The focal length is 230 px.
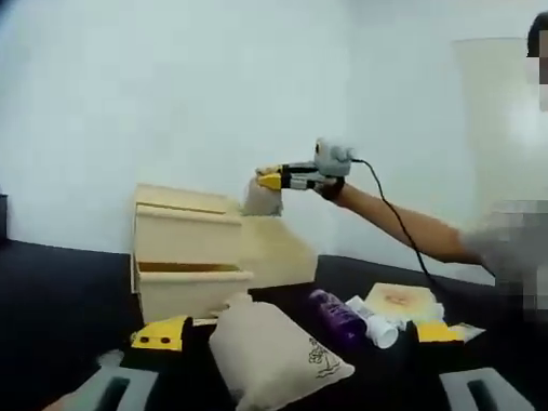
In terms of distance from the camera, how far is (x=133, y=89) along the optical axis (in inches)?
16.48

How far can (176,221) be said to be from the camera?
231 mm

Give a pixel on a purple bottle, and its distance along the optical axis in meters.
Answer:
(336, 317), 0.219 meters

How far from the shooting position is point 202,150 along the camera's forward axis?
0.541m

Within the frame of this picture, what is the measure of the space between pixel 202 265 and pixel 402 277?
0.521 metres

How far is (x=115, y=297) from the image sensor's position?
21.9 cm

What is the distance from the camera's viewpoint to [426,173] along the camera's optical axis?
0.624m

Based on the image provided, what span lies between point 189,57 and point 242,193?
1.334 feet

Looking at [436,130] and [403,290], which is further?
[436,130]

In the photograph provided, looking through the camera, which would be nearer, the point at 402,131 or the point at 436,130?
the point at 436,130

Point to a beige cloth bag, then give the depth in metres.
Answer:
(270, 357), 0.116 metres

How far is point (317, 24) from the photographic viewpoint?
74.2cm

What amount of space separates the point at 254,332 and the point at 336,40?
110.6 cm

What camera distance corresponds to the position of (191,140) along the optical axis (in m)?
0.521

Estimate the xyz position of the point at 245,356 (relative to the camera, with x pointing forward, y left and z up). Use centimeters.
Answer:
(11.8, 1.9, -9.1)

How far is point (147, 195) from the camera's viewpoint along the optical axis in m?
0.267

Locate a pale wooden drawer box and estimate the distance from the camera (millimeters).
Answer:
(185,231), 237 millimeters

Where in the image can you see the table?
(43, 305)

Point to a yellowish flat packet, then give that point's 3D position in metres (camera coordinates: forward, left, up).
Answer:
(405, 301), at (0.280, -0.196, -0.143)

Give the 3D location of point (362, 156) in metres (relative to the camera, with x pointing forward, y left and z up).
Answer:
(0.827, -0.339, 0.195)

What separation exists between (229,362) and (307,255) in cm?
36.4

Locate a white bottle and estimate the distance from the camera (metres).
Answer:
[374,327], 0.202 metres

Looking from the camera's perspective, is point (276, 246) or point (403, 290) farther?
point (276, 246)
